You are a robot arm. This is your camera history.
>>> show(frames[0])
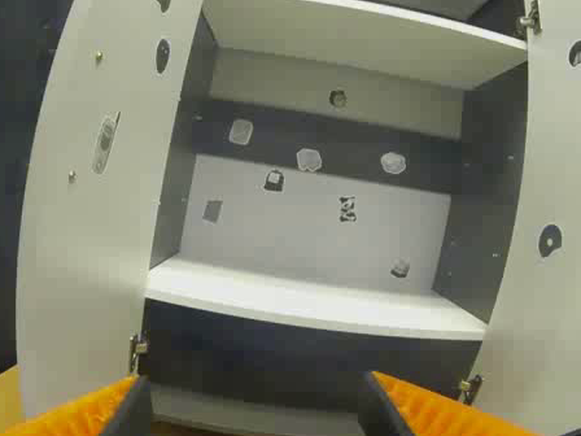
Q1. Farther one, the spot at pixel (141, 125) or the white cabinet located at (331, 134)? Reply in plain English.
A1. It's the white cabinet located at (331, 134).

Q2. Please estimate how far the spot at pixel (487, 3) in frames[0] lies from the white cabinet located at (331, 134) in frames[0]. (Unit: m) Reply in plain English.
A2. I get 0.432 meters.

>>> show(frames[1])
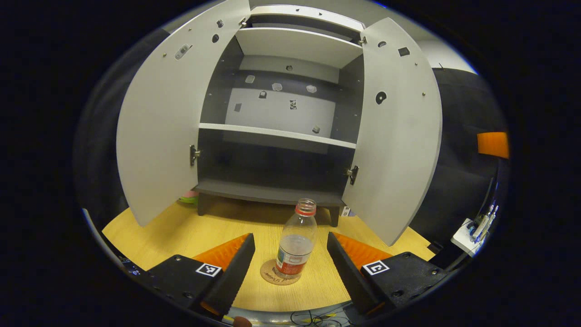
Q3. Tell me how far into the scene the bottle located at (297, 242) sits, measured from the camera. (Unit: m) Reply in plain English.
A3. Its depth is about 0.203 meters.

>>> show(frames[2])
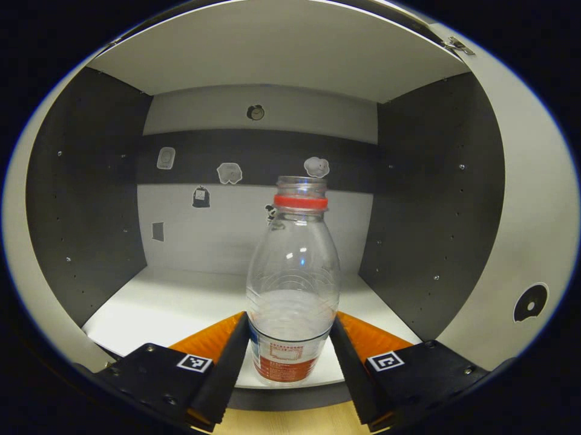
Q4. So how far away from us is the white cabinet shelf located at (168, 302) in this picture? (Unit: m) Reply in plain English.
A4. Around 0.255 meters.

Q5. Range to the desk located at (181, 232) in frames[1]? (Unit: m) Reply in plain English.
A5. Estimated at 0.323 meters.

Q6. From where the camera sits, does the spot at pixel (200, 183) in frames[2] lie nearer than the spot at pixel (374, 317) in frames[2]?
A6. nope

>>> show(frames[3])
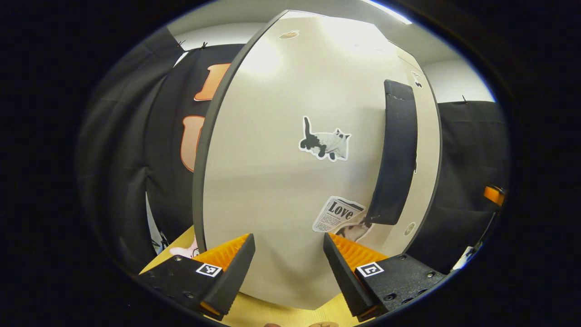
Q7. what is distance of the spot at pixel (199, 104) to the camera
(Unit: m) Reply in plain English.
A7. 0.466 meters, roughly.

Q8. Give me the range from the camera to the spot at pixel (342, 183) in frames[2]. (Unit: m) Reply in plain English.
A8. 0.372 meters.

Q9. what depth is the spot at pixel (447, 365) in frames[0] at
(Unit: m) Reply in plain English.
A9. I'd say 0.619 meters.

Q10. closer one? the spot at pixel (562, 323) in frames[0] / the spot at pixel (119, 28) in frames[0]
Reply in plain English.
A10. The spot at pixel (119, 28) in frames[0], it seems.

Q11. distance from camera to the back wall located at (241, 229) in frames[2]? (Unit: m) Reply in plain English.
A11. About 0.367 meters from the camera.

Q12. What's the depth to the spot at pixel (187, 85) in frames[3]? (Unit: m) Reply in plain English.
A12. Depth: 0.438 meters.

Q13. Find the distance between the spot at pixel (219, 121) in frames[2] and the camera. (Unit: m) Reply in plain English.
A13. Estimated at 0.310 meters.

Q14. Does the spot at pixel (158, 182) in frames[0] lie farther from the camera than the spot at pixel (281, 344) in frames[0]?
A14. nope

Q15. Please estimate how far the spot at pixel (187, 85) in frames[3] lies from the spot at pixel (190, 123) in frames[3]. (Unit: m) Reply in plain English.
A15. Around 0.235 meters, point to point.

